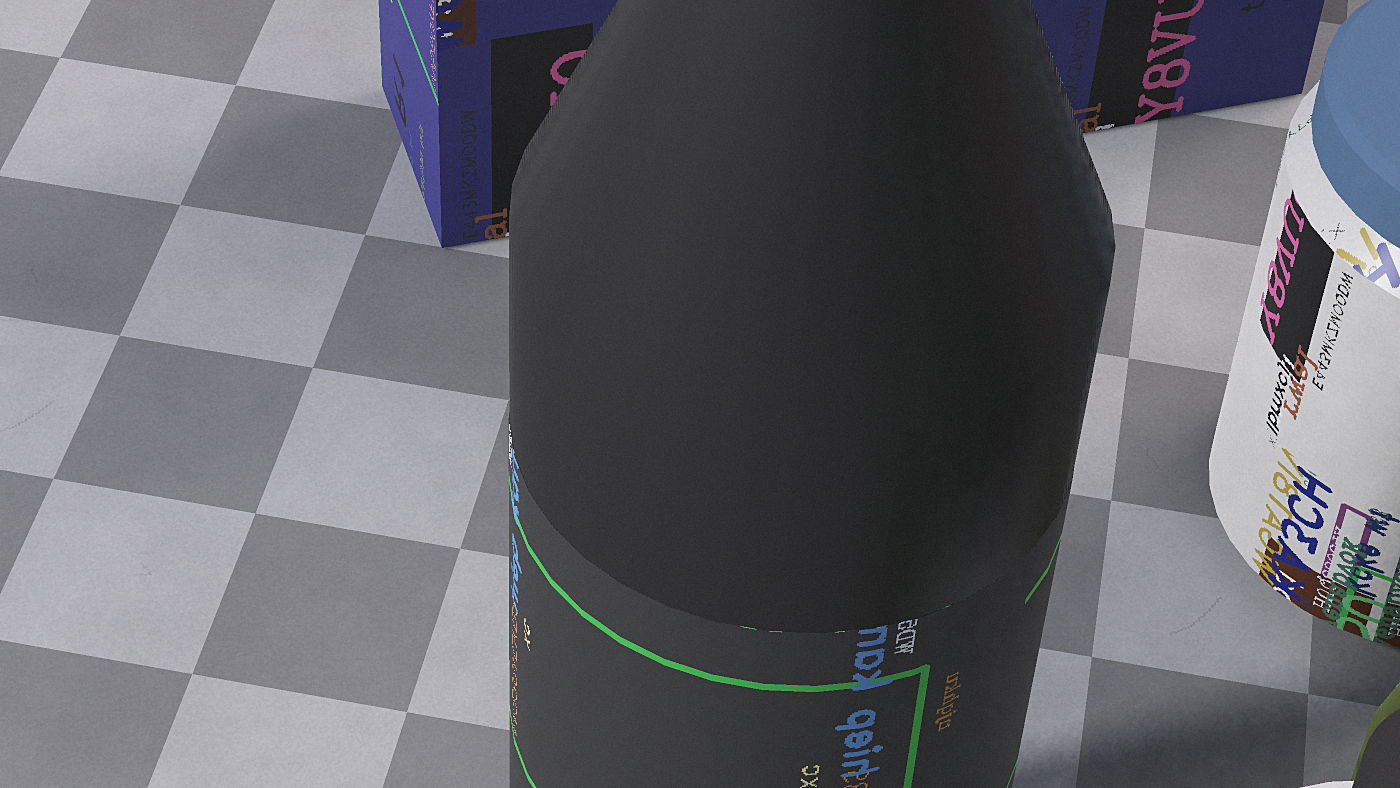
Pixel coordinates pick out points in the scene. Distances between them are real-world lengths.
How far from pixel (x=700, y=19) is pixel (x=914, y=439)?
0.056 m

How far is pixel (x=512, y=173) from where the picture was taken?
0.630 m

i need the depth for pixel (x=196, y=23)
0.689 m

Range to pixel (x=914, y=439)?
0.353 m

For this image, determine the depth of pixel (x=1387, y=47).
0.527 m

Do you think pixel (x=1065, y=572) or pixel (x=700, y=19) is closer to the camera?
pixel (x=700, y=19)

